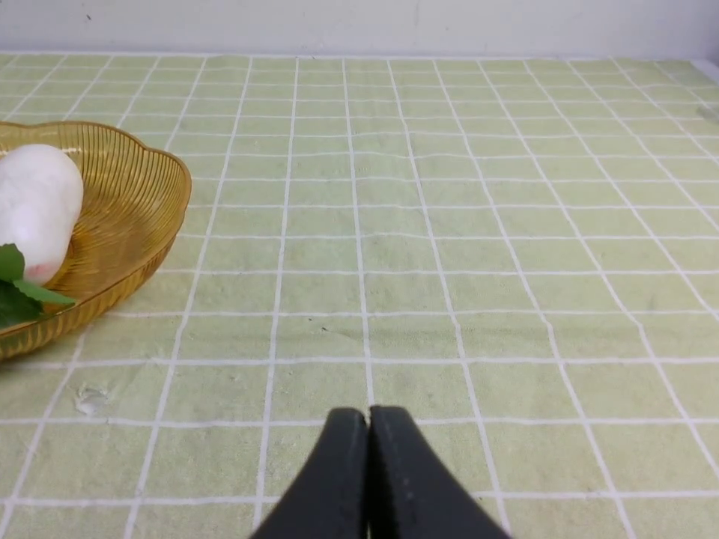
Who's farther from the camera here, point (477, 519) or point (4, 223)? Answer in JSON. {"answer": "point (4, 223)"}
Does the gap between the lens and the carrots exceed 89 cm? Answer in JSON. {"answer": null}
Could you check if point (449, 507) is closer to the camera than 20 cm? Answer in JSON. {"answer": true}
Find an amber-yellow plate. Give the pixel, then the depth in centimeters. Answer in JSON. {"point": [137, 217], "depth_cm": 43.3}
